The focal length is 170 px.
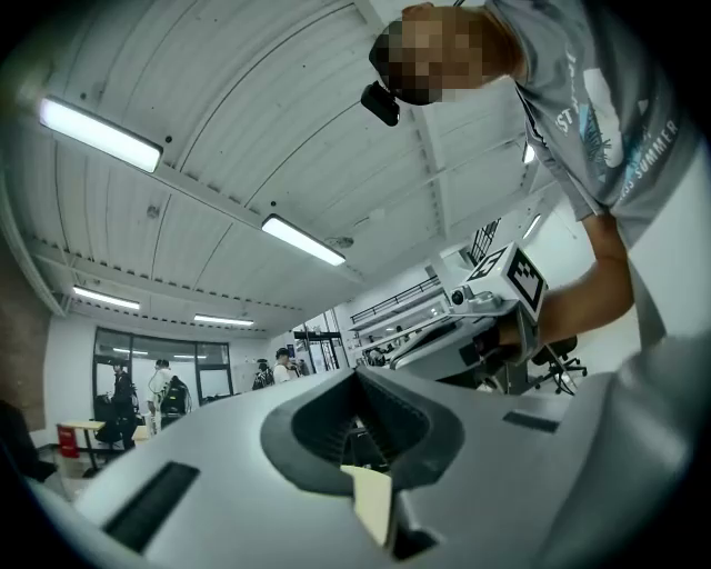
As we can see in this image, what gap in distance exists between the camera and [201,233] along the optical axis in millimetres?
1565

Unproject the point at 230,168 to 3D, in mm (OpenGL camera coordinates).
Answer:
(-1137, 1053, -1143)

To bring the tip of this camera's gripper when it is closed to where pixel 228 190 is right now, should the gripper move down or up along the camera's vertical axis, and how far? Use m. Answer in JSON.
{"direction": "up", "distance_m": 0.981}

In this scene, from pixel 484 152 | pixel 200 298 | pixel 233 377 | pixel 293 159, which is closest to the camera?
pixel 293 159

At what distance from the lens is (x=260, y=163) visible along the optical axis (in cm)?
123.4

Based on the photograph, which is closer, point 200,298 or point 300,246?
point 300,246

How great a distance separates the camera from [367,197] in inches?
78.33

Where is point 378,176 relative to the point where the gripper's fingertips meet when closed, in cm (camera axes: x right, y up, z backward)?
(26.6, 130.8, -164.7)

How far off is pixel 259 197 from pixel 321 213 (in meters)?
0.77

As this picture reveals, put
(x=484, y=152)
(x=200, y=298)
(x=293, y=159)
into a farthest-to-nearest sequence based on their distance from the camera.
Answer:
(x=200, y=298) > (x=484, y=152) > (x=293, y=159)

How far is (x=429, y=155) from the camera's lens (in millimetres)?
1586

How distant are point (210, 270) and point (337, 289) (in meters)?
2.69

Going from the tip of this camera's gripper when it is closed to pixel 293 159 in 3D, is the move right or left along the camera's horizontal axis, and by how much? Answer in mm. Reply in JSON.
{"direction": "left", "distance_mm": 581}

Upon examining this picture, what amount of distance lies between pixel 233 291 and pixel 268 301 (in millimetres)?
864

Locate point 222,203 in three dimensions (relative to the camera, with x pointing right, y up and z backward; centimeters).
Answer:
(-127.9, 77.0, -128.6)

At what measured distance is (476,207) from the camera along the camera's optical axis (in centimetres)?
275.5

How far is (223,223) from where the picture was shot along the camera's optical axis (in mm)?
1603

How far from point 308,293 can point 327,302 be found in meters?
0.68

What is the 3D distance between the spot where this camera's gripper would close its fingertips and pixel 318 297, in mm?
4174

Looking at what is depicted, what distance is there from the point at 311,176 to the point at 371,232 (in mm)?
1362

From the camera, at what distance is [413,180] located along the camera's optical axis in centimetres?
193.0

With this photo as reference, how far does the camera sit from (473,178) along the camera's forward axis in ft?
6.77

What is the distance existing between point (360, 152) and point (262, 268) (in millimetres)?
2190

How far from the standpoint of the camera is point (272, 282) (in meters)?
2.98

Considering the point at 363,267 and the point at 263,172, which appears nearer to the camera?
the point at 263,172

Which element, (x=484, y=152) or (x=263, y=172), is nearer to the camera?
(x=263, y=172)

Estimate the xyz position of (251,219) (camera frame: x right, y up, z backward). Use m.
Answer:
(-1.105, 0.685, -1.570)
